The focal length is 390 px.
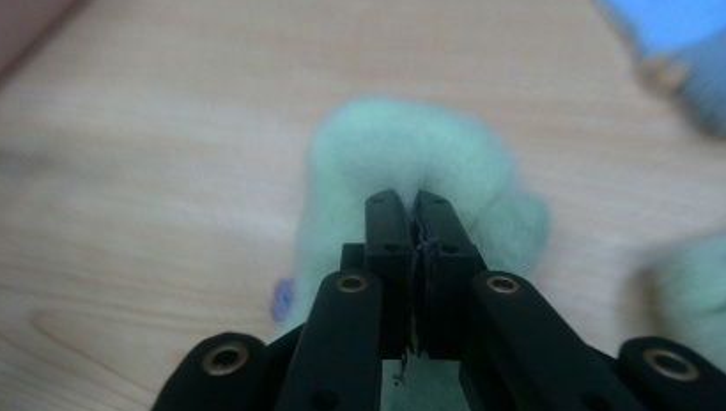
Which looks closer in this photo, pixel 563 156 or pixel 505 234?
pixel 505 234

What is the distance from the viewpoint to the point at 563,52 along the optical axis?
0.173m

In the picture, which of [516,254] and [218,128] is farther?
[218,128]

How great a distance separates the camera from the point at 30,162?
17.2 centimetres

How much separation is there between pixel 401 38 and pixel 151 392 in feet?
0.583

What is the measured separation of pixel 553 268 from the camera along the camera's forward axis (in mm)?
122

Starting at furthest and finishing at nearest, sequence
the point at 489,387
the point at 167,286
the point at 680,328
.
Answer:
the point at 167,286, the point at 680,328, the point at 489,387

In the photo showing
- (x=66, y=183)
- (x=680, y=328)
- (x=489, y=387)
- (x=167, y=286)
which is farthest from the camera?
(x=66, y=183)

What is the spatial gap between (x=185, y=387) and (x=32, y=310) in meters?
0.129

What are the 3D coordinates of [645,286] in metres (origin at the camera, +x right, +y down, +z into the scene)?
(0.088, 0.025, 0.118)

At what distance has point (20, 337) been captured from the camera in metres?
0.130

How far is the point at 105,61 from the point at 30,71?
0.133 feet

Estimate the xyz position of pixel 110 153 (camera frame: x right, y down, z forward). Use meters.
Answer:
(-0.111, -0.023, 0.170)

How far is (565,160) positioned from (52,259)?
197mm

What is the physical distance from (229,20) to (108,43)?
6.8 cm

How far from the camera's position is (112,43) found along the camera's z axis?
0.694ft

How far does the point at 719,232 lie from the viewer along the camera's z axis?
0.407ft

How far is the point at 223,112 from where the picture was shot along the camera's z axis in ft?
0.575

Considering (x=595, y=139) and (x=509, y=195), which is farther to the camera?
(x=595, y=139)

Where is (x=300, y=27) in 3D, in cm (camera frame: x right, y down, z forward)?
(-3.3, -9.3, 20.1)

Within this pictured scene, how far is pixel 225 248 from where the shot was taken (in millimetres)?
140

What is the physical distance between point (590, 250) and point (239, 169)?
0.132 metres

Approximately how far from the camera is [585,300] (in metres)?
0.118
